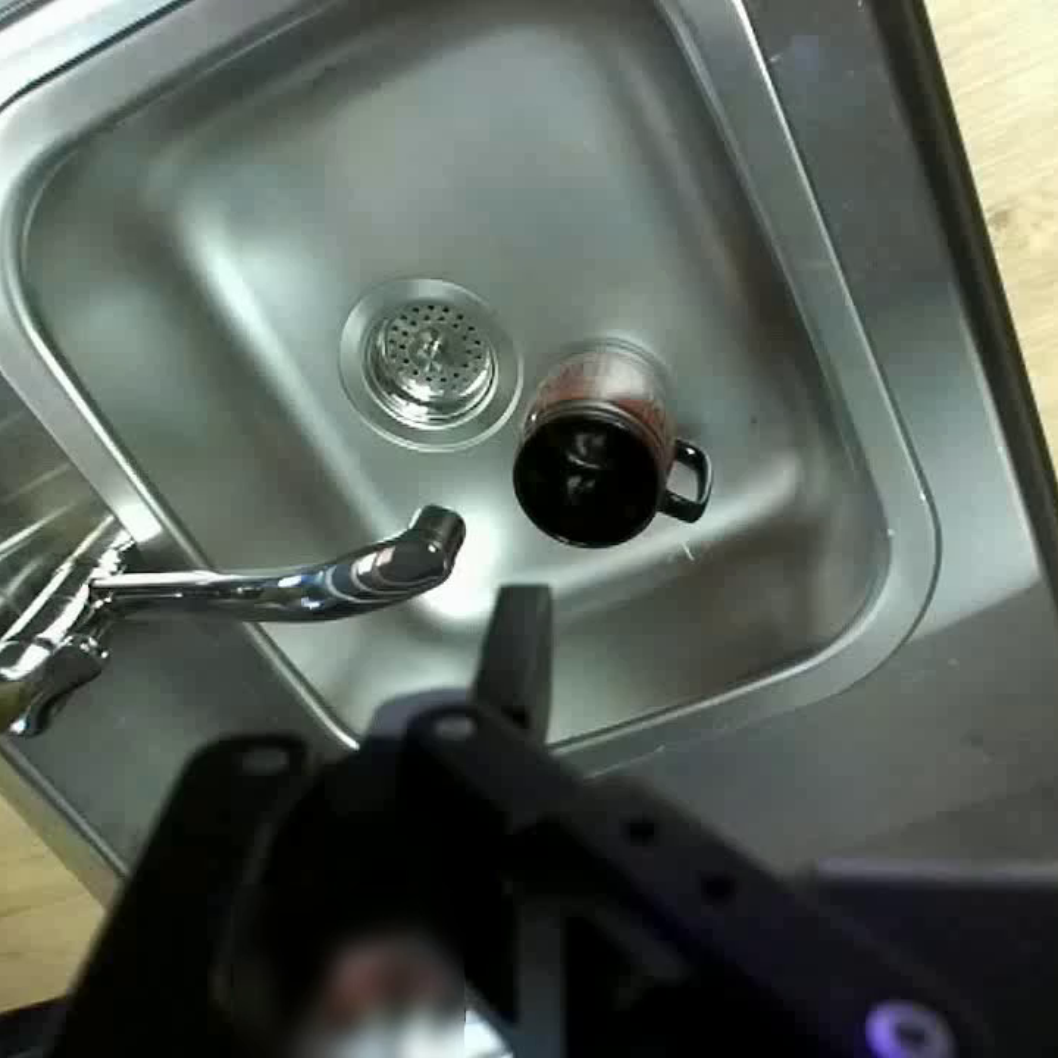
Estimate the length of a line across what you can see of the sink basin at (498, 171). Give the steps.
Actual size ≈ 42.2 cm
Edges: (2, 371), (879, 371)
Size in the image = 879 − 2 = 877 px
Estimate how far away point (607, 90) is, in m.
0.597
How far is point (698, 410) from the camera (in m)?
0.694
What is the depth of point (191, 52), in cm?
45.6
